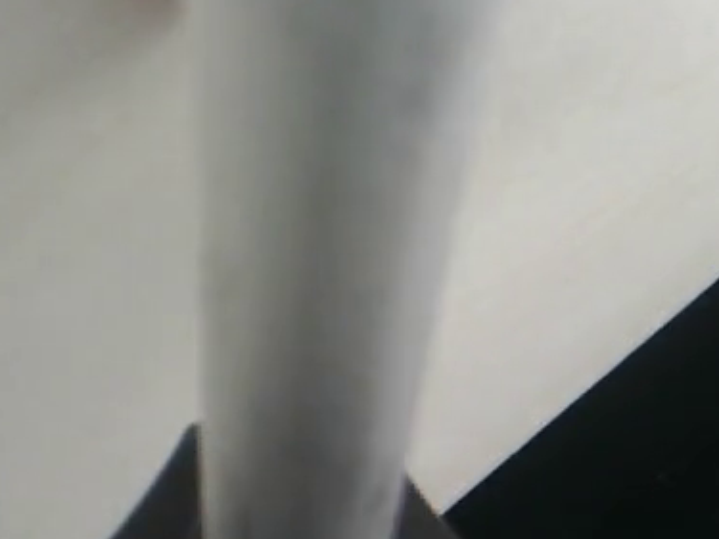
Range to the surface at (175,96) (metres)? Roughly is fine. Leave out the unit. 0.32
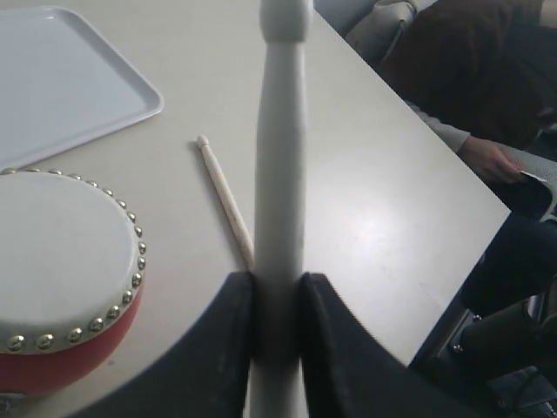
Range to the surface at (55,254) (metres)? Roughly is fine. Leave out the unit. 0.24
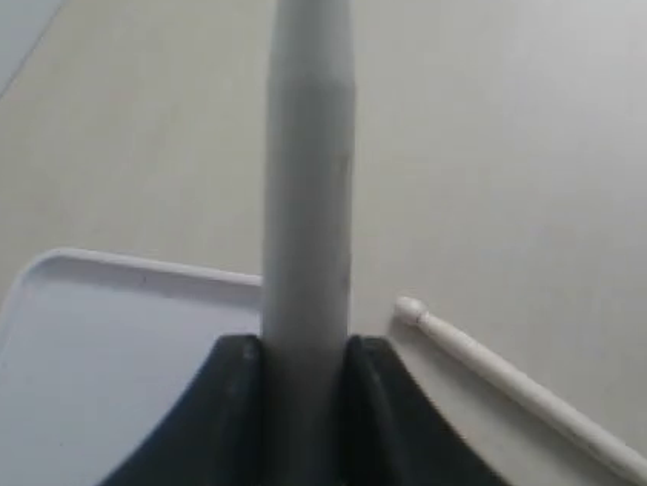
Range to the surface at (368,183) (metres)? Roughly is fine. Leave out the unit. 0.48
